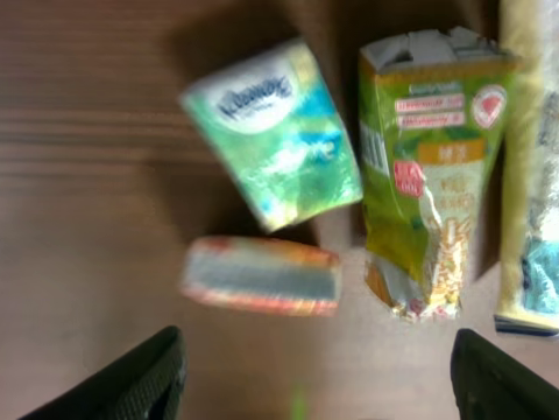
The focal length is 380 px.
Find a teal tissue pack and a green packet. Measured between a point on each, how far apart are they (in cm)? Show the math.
Teal tissue pack: at (259, 106), depth ≈ 15.5 cm
Green packet: at (434, 81), depth ≈ 14.0 cm
Difference across the image ≈ 6.8 cm
Depth difference = 15.5 - 14.0 = 1.5 cm
Distance = √(difference across the image² + depth difference²) = √(6.8² + 1.5²) = 7.0 cm
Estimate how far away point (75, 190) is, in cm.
20.5
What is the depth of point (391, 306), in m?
0.203
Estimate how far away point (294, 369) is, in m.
0.304
